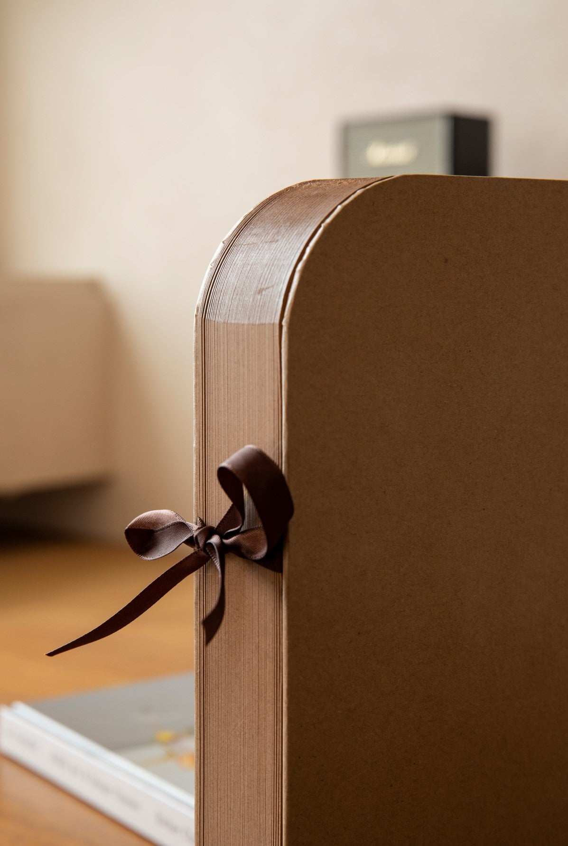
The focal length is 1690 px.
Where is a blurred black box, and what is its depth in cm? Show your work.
Location: (417, 145)
Endpoints: (342, 149), (488, 144)
Size in pixels = sqrt((488 - 342)^2 + (149 - 144)^2) = 146 px
Physical size: about 18.0 cm
Distance from the camera = focal length * physical size / size in pixels = 1690 * 18.0 / 146 = 208.4 cm
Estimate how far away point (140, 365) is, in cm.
282.1
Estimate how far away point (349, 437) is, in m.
1.020
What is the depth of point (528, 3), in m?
2.132
